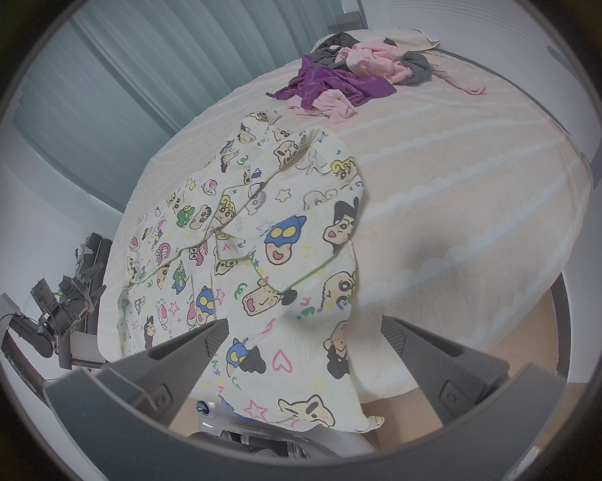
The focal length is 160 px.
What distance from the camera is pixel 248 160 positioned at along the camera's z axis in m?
0.26

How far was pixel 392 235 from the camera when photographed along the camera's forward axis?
0.15 metres

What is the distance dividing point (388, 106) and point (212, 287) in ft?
1.38

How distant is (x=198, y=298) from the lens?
0.637 ft

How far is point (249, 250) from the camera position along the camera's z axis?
18.9 cm

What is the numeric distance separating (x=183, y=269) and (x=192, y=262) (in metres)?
0.02

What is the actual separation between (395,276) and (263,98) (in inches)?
25.71

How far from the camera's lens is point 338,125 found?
245 millimetres

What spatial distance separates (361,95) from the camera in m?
0.24

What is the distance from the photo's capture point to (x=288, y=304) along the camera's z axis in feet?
0.47

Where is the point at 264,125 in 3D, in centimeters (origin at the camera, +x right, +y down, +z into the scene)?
(-7.0, -22.5, 27.3)

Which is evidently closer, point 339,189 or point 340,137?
point 339,189

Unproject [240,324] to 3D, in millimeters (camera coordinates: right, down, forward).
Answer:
(-64, 89, 156)

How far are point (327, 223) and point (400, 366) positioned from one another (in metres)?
0.14

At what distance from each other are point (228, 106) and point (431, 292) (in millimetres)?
935

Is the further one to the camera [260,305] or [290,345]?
[260,305]

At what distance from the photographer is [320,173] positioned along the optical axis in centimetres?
19.6

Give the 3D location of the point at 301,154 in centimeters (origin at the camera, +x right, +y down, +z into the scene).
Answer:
(0.1, -12.6, 22.3)

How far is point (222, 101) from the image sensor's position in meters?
0.72

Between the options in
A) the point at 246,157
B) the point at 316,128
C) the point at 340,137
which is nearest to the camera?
the point at 316,128

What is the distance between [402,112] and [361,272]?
0.950 ft

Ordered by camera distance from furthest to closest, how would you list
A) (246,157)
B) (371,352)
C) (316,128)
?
1. (246,157)
2. (316,128)
3. (371,352)

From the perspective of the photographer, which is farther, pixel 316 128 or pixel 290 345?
pixel 316 128
